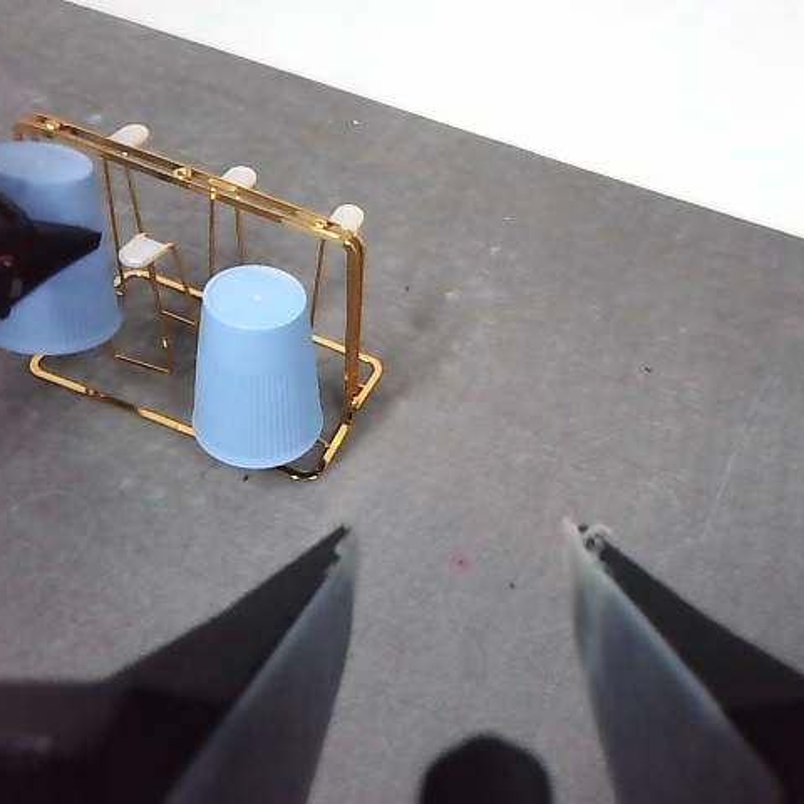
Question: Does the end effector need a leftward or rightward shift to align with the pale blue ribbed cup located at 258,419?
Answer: Should be left.

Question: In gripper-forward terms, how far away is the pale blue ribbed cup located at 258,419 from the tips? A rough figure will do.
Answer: 12 inches.

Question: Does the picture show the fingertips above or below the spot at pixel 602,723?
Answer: The fingertips appear above the spot at pixel 602,723 in the picture.

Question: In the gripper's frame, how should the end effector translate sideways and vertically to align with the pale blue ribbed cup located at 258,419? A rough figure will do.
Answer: Shift 5 inches left and 4 inches down.

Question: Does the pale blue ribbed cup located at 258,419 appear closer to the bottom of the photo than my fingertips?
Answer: No.

